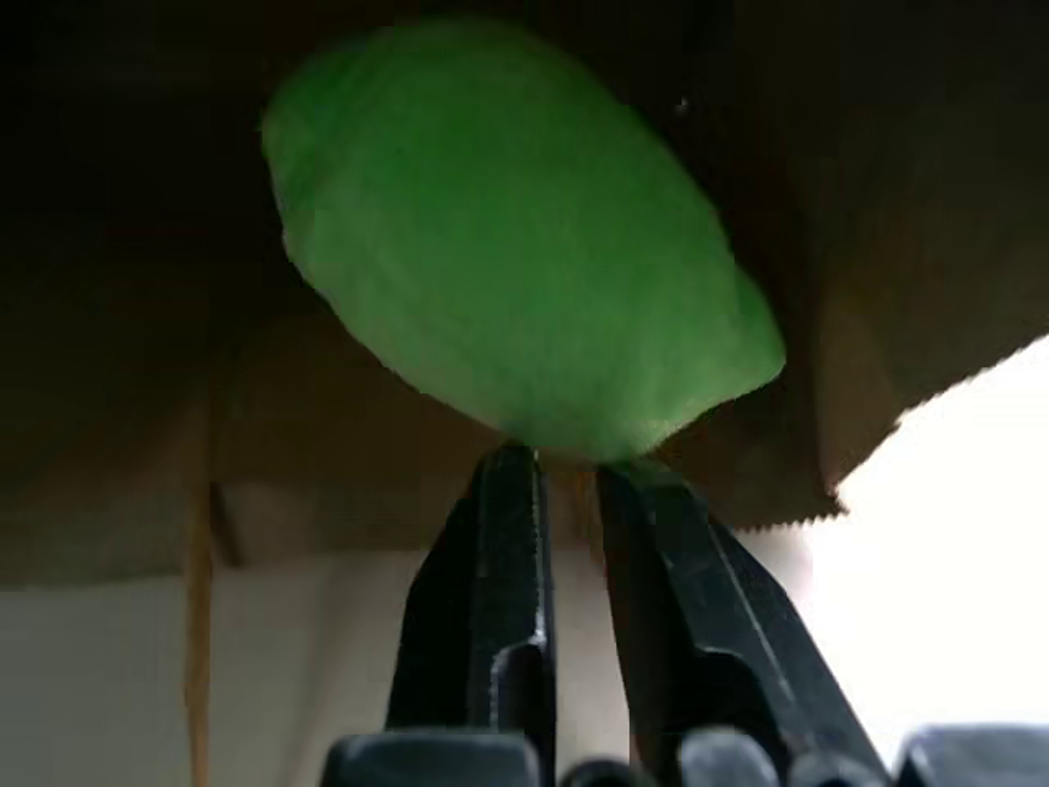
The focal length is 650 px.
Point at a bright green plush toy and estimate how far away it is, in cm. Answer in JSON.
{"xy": [510, 230], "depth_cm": 8.9}
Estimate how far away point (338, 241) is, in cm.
9.1
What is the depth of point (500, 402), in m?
0.090
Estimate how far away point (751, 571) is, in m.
0.068
